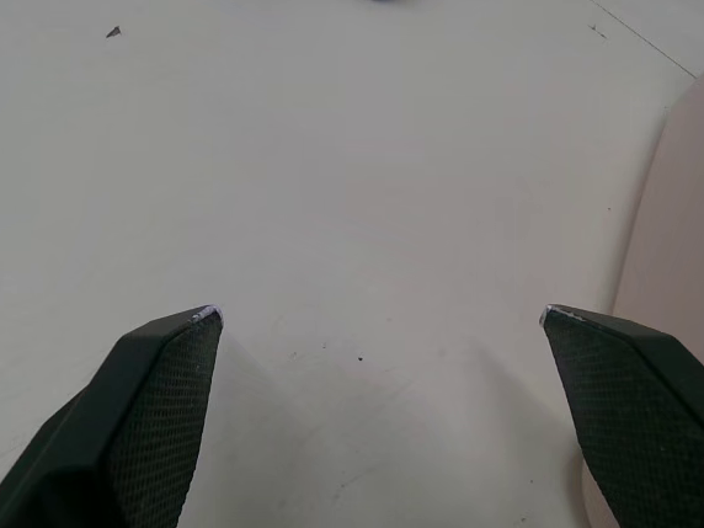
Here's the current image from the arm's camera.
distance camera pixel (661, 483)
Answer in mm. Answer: It's roughly 65 mm from the lens.
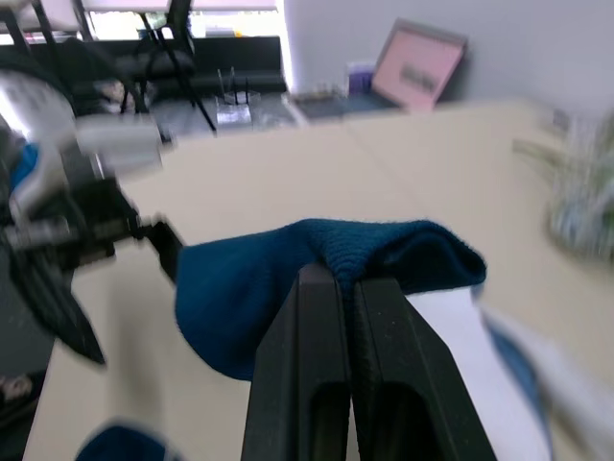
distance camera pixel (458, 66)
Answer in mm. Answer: It's roughly 938 mm from the lens.
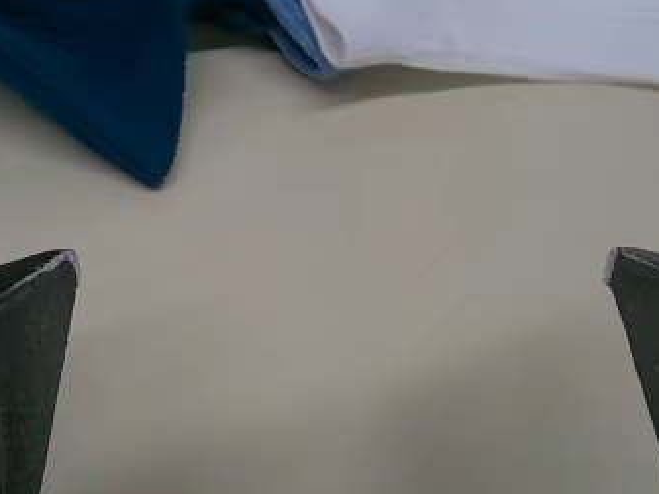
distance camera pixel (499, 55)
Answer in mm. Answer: It's roughly 197 mm from the lens.
